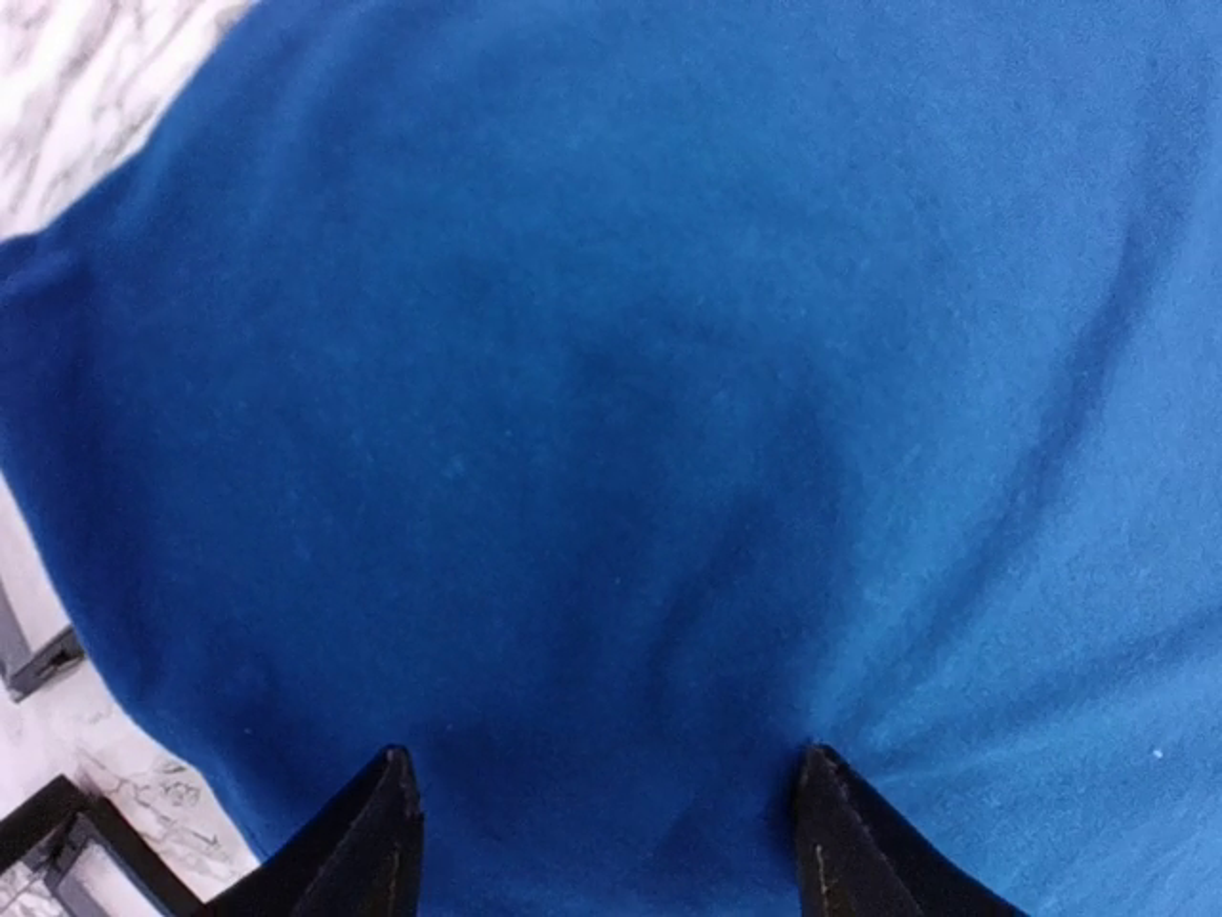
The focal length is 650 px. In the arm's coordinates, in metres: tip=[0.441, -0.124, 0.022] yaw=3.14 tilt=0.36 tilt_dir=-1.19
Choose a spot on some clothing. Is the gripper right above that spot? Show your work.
Clothing: at (701, 390)
Spot straight below the gripper: (610, 777)
Offset right in the image ≈ 0.013 m
Offset up in the image ≈ 0.060 m
Image right, in the arm's axes = (cos(yaw), sin(yaw)) = (cos(3.14), sin(3.14)) = (-1.000, 0.002)
Image up, in the arm's axes = (-sin(yaw), cos(yaw)) = (-0.002, -1.000)
Move = offset right × image right + offset up × image up = 0.013 × (-1.000, 0.002) + 0.060 × (-0.002, -1.000) = (-0.013, -0.060) m
New position = tip + move = (0.441, -0.124) + (-0.013, -0.060) = (0.428, -0.184) m
Distance to move = √((-0.013)² + (-0.060)²) = 0.061 m
Lined up (within 0.02 m)? 0.061 ≥ 0.02, so no
